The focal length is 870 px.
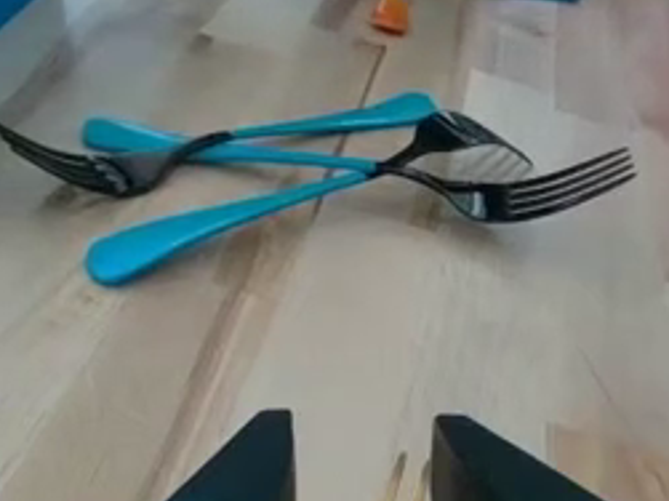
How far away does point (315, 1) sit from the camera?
0.48 m

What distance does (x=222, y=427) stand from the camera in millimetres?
229

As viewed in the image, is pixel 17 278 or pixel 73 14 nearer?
pixel 17 278

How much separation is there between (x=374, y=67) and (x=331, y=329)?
19.6 centimetres

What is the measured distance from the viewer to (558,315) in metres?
0.30

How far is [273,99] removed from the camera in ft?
1.26

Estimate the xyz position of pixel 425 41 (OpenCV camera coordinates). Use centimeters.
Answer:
(4.7, -11.1, 46.9)

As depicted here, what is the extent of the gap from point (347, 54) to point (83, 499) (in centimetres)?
28.8

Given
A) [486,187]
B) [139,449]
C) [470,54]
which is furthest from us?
[470,54]

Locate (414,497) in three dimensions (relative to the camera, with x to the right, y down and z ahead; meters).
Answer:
(0.021, 0.065, 0.225)

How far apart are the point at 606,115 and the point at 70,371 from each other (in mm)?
310

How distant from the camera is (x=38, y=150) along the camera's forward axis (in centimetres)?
29.9

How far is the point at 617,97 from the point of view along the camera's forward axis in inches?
18.17

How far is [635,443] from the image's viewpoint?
0.848 feet

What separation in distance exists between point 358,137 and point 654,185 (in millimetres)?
134

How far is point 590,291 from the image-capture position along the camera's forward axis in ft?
1.04

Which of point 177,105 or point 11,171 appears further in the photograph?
point 177,105

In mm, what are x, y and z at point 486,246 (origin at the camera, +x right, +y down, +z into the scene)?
(56, -1, 325)

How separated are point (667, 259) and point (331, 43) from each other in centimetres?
19.7

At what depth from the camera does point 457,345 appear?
277 millimetres

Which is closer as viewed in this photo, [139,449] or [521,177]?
[139,449]

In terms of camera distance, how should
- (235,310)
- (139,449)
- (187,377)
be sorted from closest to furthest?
(139,449) → (187,377) → (235,310)

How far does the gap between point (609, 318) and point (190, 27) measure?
9.58 inches
